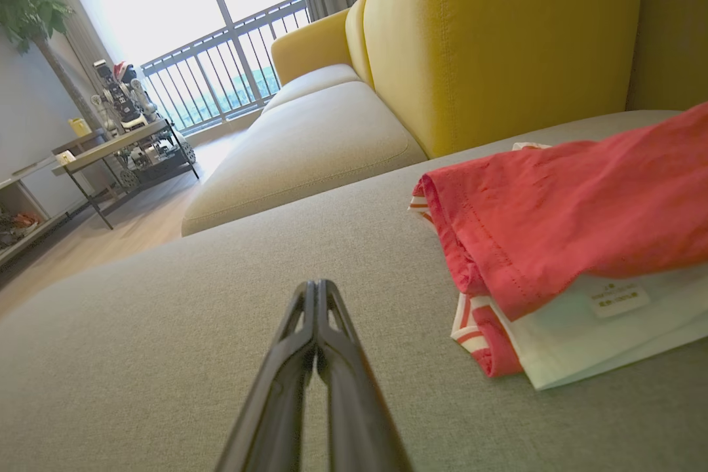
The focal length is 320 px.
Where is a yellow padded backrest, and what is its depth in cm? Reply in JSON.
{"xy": [496, 69], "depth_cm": 49.0}
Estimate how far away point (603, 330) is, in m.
0.168
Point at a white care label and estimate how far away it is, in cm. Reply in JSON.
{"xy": [618, 295], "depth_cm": 16.9}
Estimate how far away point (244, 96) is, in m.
3.719
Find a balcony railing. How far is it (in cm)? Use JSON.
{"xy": [210, 79], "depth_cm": 364.7}
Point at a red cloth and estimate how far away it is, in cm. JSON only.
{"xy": [607, 208], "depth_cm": 17.2}
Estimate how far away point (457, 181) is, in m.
0.226
